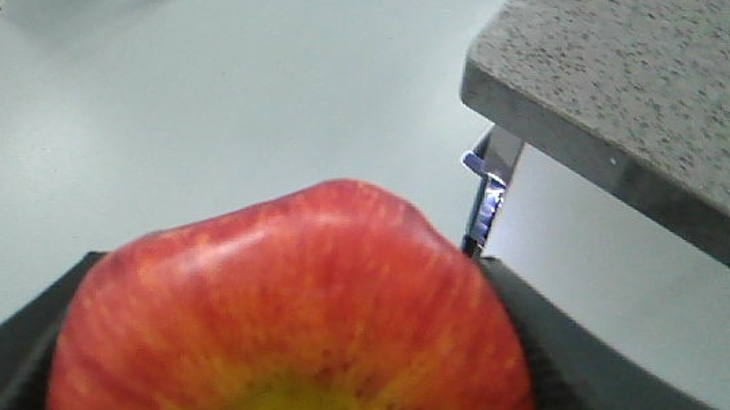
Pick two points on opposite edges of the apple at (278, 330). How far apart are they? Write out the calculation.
True span ~ 5.8 cm
Opposite edges: (61, 330), (513, 330)
Apparent span = 513 - 61 = 452 px
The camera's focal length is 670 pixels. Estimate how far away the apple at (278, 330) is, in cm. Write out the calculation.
Distance from the camera = focal length * true span / apparent span = 670 * 5.8 / 452 = 8.6 cm
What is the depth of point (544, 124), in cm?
32.8
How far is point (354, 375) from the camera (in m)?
0.082
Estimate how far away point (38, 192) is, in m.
1.254
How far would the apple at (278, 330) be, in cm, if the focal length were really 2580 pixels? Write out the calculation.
Distance from the camera = focal length * true span / apparent span = 2580 * 5.8 / 452 = 33.1 cm
